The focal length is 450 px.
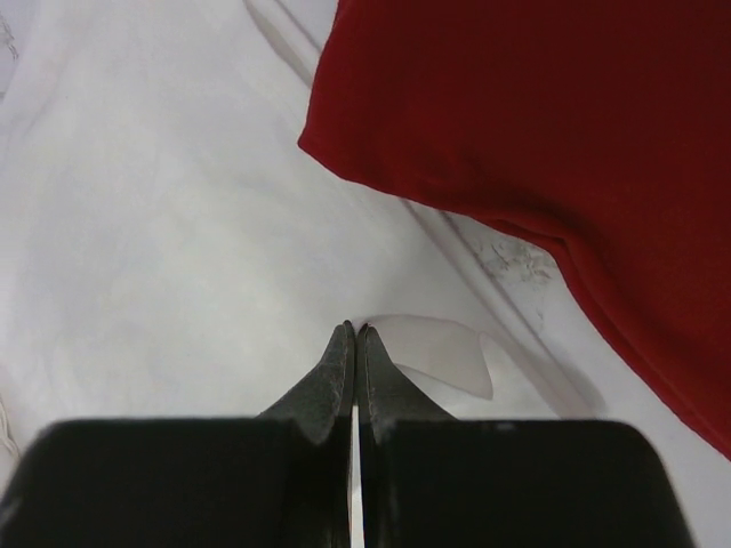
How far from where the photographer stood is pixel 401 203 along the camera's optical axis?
18.4 cm

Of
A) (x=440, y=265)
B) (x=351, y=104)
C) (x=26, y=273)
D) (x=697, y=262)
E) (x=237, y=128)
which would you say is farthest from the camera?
(x=26, y=273)

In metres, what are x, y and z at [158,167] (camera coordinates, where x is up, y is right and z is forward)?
(0.058, -0.109, 0.237)

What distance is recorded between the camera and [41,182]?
0.282m

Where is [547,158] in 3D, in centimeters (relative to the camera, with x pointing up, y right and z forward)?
(3.5, 5.5, 13.2)

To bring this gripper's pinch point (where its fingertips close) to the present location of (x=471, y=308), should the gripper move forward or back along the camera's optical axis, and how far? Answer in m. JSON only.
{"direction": "forward", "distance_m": 0.033}

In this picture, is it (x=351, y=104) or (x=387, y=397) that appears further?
(x=351, y=104)

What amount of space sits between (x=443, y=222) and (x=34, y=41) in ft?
0.850

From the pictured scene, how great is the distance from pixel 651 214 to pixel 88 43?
0.276 metres

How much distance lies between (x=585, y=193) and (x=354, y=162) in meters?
0.073

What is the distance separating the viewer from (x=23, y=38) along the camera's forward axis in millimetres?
257

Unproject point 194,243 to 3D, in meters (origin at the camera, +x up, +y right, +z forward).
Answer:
(0.017, -0.090, 0.238)

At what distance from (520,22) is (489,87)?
2.0 cm

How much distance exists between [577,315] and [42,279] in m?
0.335

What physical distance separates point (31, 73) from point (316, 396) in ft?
0.962

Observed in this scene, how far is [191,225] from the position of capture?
0.236 metres

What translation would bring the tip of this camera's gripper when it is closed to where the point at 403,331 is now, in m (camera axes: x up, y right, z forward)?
(-0.004, 0.020, 0.047)

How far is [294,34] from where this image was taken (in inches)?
7.35

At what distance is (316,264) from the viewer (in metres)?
0.208

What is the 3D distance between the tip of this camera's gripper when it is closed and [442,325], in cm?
5.2

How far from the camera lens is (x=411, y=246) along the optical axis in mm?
186

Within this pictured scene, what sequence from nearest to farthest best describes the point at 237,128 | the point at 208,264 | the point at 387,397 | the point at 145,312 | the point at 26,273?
the point at 387,397 → the point at 237,128 → the point at 208,264 → the point at 145,312 → the point at 26,273

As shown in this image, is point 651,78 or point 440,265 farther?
point 440,265

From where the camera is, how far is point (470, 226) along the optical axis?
0.175 meters

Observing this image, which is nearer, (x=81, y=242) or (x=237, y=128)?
(x=237, y=128)

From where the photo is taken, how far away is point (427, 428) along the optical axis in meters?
0.033

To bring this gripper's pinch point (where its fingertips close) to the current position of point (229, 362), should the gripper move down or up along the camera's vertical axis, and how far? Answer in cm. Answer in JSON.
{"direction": "down", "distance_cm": 2.8}
